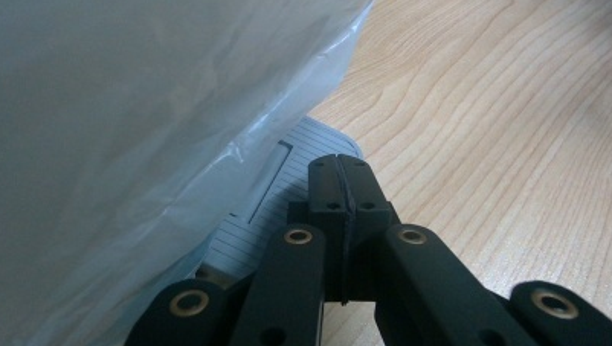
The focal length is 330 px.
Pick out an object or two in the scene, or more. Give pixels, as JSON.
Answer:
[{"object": "white bag", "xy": [136, 128]}]

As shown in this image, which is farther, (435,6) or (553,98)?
(435,6)

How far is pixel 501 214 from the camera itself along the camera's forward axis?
0.430ft

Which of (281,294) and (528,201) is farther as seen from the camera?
(528,201)

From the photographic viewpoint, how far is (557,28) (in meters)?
0.219

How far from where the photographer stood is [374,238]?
7.7 centimetres

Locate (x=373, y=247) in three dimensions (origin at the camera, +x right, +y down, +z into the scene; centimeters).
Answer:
(1.6, 1.8, 7.7)

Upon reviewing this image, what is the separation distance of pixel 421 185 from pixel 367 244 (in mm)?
68

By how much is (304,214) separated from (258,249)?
16 mm

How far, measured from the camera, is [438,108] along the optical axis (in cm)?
16.4

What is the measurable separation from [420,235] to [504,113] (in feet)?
0.424

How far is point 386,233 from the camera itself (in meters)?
0.071

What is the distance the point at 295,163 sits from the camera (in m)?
0.118

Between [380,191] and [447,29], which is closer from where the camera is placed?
[380,191]

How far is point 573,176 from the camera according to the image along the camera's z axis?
0.146 m

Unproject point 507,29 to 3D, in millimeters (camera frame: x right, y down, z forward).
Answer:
(130, -93, 213)

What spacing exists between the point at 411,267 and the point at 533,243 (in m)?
0.093

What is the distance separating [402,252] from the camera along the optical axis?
6.5cm
